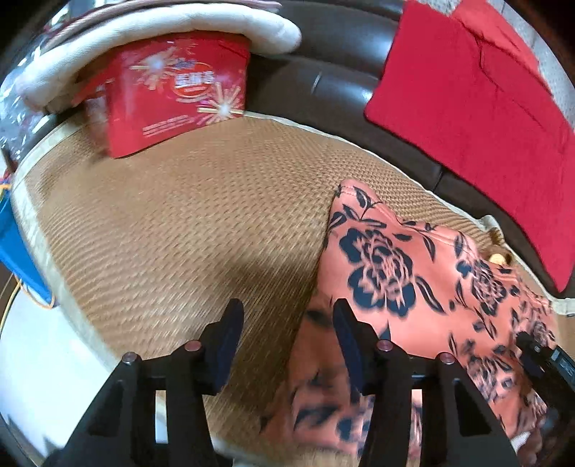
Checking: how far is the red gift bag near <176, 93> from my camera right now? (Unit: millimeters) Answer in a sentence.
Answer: Looking through the camera, the red gift bag near <176, 93> is about 275 mm away.
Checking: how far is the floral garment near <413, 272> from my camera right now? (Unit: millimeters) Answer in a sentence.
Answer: Looking through the camera, the floral garment near <413, 272> is about 189 mm away.
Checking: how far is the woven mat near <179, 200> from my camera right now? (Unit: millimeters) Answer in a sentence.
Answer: Looking through the camera, the woven mat near <179, 200> is about 229 mm away.
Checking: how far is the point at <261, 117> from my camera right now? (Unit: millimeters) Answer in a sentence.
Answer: Looking through the camera, the point at <261, 117> is about 465 mm away.
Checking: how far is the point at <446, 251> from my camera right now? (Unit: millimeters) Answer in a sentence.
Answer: Looking through the camera, the point at <446, 251> is about 213 mm away.
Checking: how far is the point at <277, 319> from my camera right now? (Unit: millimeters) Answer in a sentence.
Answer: Looking through the camera, the point at <277, 319> is about 169 mm away.
